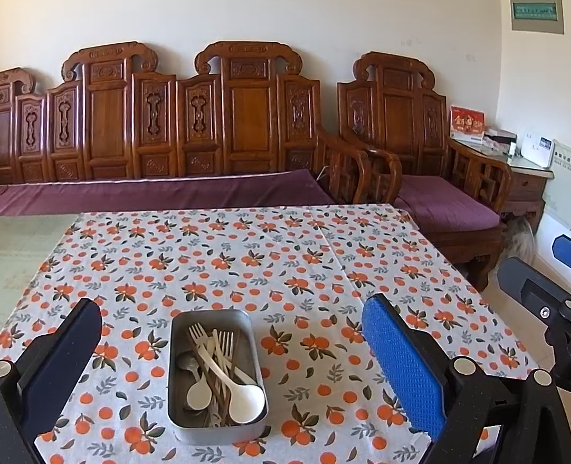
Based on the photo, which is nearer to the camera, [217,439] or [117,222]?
[217,439]

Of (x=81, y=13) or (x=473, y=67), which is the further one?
(x=473, y=67)

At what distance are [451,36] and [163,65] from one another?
1.697 metres

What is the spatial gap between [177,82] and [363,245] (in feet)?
3.818

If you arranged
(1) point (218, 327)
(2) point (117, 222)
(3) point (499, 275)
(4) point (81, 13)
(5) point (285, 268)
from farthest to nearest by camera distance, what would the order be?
(4) point (81, 13) → (2) point (117, 222) → (5) point (285, 268) → (1) point (218, 327) → (3) point (499, 275)

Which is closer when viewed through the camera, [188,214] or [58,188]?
[188,214]

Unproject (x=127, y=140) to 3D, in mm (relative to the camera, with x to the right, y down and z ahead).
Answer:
(-753, -440, 1383)

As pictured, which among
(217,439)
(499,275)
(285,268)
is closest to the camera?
(499,275)

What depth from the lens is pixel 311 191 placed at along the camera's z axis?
136.9 cm

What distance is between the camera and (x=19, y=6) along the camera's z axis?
0.966 metres

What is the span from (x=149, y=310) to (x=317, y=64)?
144.6 centimetres

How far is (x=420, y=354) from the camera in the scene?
3.34 inches

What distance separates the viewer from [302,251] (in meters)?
0.774

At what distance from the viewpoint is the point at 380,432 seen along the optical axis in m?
0.376

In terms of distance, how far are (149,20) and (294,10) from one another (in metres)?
0.726

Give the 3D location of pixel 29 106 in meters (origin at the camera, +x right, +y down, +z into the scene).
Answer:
(-1.320, -0.651, 1.212)

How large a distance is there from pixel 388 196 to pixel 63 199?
1.328 metres

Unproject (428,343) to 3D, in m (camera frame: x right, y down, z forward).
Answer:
(0.045, 0.034, 0.089)

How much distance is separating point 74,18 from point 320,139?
142.2 cm

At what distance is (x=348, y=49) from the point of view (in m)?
1.492

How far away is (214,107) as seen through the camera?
1436mm

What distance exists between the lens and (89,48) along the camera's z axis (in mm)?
1191

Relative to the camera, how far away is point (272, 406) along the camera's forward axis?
1.343 ft
